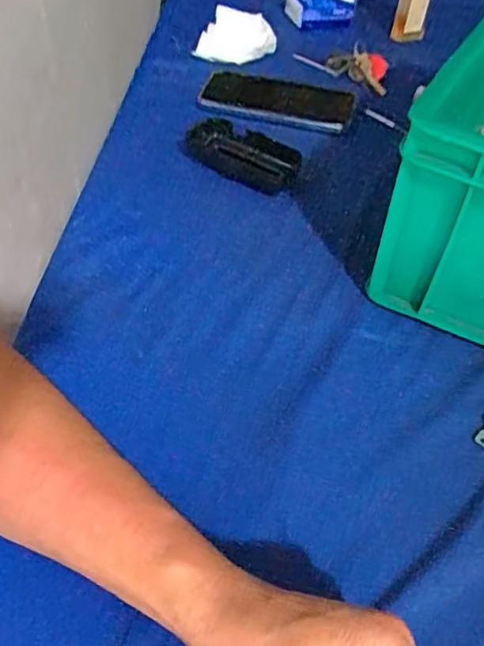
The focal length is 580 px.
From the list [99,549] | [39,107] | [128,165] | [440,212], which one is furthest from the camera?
[39,107]

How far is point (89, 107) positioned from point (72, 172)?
0.11 metres

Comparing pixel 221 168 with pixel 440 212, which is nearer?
pixel 440 212

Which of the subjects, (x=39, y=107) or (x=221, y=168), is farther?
(x=39, y=107)

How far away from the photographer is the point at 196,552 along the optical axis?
0.864 feet

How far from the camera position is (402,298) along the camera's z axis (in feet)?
1.55

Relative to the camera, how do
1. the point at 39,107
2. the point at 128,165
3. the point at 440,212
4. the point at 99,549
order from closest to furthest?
1. the point at 99,549
2. the point at 440,212
3. the point at 128,165
4. the point at 39,107

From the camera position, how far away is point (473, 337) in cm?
45.5

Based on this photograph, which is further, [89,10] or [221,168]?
[89,10]

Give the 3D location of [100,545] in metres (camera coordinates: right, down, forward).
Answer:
(-0.073, 0.114, 0.276)

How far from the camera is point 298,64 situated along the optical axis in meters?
0.75

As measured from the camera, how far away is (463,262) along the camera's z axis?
1.416 ft

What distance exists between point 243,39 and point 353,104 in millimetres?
152

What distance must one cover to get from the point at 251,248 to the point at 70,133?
64.1 cm

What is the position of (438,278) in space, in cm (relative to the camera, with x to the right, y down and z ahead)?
(14.5, -2.7, 44.8)

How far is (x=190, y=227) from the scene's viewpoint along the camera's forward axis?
550mm

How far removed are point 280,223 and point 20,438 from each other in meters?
0.33

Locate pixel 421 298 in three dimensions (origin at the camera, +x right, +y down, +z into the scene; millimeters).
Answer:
(139, -14, 465)

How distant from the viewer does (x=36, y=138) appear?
1.02 m

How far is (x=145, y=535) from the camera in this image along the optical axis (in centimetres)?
27.0

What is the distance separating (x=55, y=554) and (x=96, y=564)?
2.7cm

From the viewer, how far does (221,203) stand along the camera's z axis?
57.1 cm

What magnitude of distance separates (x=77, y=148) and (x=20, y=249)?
193 mm
